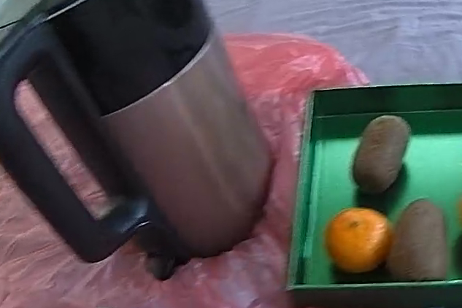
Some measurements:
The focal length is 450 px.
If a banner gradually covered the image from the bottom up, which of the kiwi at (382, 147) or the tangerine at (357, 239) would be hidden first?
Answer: The tangerine.
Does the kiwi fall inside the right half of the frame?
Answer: Yes.
